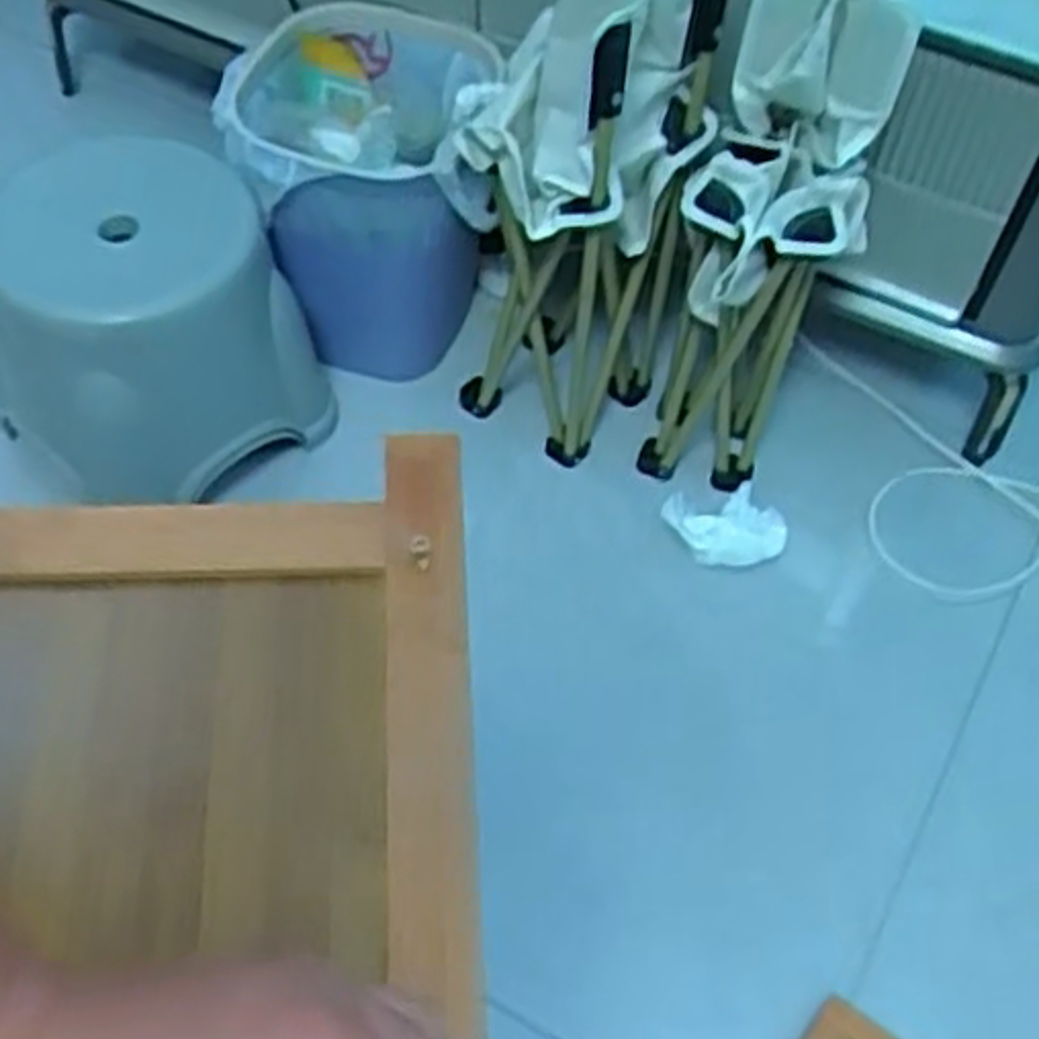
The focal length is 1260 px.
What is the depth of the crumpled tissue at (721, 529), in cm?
128.1
